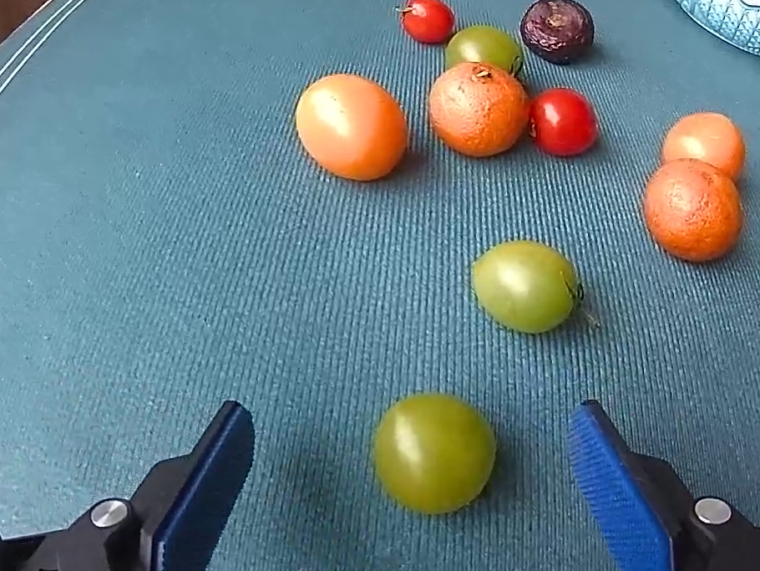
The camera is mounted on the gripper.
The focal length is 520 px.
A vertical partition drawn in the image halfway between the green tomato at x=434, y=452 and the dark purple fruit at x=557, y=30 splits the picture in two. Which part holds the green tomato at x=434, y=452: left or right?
left
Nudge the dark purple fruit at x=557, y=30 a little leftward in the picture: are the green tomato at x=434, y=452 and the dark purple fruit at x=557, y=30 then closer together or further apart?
closer together
